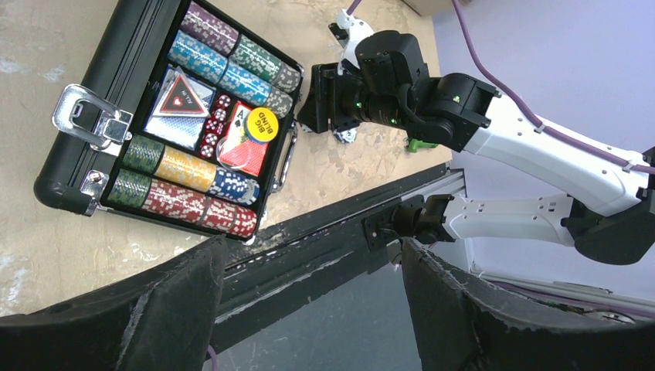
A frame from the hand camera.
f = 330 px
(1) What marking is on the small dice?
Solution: The red dice have white dots on their faces.
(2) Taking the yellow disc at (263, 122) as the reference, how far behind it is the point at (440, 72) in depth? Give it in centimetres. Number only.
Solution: 37.3
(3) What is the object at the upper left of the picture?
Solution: An open black poker set case
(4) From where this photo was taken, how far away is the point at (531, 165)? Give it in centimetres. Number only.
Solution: 38.1
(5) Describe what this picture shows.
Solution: A white and black robot arm reaches over a worn tabletop beside an open case of colourful poker chips, cards and dice, with another white and black arm below it and dark gripper fingers at the bottom edge.
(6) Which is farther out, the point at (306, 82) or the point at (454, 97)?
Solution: point at (306, 82)
